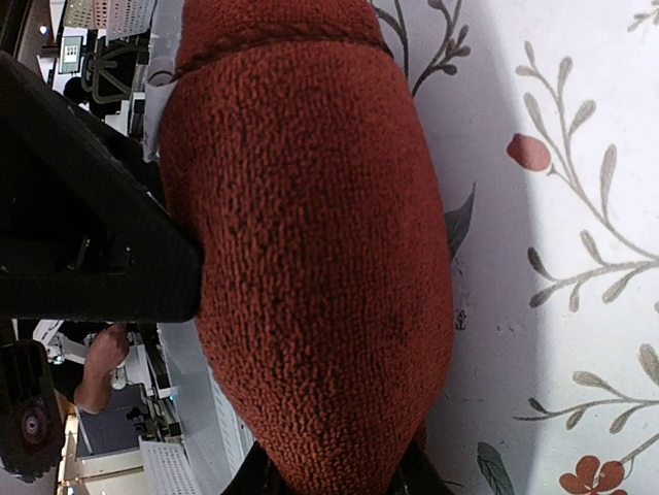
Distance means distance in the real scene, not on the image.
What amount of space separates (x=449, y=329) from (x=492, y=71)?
59mm

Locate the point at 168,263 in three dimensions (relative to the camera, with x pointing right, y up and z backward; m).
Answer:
(-0.031, -0.003, -0.061)

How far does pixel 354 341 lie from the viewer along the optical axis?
0.06 m

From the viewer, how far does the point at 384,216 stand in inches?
2.23

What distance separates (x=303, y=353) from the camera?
54 mm

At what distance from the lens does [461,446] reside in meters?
0.08

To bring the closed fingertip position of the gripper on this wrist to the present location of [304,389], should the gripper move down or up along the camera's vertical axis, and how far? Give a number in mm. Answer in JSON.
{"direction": "up", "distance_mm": 29}

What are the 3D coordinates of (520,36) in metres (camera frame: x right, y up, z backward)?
(0.042, 0.046, -0.061)

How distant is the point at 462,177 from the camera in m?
0.08

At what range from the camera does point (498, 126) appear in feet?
0.23

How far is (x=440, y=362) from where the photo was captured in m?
0.07

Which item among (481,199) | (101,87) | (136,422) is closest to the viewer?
(481,199)

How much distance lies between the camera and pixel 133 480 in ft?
10.82

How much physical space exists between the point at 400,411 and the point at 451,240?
44mm

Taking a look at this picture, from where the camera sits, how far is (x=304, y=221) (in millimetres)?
53

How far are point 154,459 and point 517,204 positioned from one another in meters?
0.85

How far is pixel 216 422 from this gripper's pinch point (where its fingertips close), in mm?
269

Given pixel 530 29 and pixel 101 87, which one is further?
pixel 101 87

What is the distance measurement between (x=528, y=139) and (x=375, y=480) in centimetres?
7.6

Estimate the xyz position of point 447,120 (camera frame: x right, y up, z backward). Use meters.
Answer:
(0.029, 0.031, -0.081)

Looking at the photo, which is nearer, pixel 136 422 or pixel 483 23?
pixel 483 23

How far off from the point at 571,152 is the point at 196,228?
0.243 feet

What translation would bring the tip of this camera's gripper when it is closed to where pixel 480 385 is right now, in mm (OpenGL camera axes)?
(36, 17, 15)

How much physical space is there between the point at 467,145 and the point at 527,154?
16 millimetres

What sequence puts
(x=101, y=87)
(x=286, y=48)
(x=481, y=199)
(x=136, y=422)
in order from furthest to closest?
(x=136, y=422) > (x=101, y=87) > (x=481, y=199) > (x=286, y=48)

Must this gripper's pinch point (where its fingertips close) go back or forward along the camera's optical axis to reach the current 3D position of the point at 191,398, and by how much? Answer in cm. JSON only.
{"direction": "forward", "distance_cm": 31.6}

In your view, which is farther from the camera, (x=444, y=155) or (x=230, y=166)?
(x=444, y=155)
